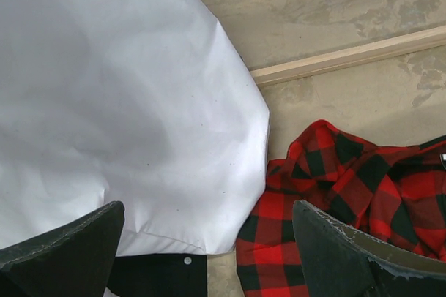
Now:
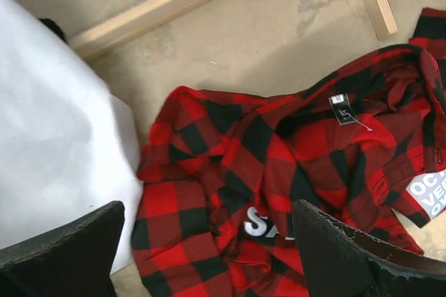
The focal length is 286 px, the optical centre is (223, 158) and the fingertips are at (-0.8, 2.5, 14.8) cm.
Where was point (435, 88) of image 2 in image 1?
out of view
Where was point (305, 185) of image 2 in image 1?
[406, 220]
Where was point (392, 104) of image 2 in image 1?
out of view
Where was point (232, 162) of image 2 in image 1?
[342, 188]
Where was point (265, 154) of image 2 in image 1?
[377, 186]
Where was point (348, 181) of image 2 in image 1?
out of view
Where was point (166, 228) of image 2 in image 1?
[271, 229]
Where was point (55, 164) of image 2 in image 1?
[216, 151]
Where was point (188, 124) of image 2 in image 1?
[315, 150]
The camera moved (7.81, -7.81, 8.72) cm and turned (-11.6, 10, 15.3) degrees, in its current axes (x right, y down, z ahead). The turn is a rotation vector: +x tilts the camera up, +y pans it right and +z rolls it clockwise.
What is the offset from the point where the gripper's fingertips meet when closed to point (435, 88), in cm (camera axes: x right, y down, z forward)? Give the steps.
Match in image 1: out of view, so can't triangulate
Depth ≈ 26.1 cm
Right of the camera ≈ 19.7 cm
Down from the camera ≈ -6.5 cm
Offset = (right, down, depth) − fingertips = (19.7, -6.5, 26.1) − (-0.8, 2.5, 14.8) = (20.5, -9.0, 11.3) cm
Between the fingers? no
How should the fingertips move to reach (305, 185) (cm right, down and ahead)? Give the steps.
Match in image 1: (406, 220)
Lens distortion: small
Corrected for the turn = (406, 220) rotated by (11.6, -10, -15.3) degrees = (343, 120)
Shift in y = 120 − 185 = -65 px
Pixels from centre = 120 − 158 = -38 px
Depth = (focal length × move down − pixels from centre × move ahead) ÷ shift = (286 × (-7.81) − (-38) × 8.72) ÷ (-65) = (-2233.66 − (-331.36)) ÷ (-65) = -1902.3 ÷ (-65) = 29.3 cm
Right of the camera = (x − centre x) × depth ÷ focal length = (305 − 223) × 29.3 ÷ 286 = 8.4 cm
Down from the camera = (y − centre y) × depth ÷ focal length = (185 − 158) × 29.3 ÷ 286 = 2.8 cm
Offset = (right, down, depth) − fingertips = (8.4, 2.8, 29.3) − (-0.8, 2.5, 14.8) = (9.2, 0.3, 14.5) cm
Between the fingers? no
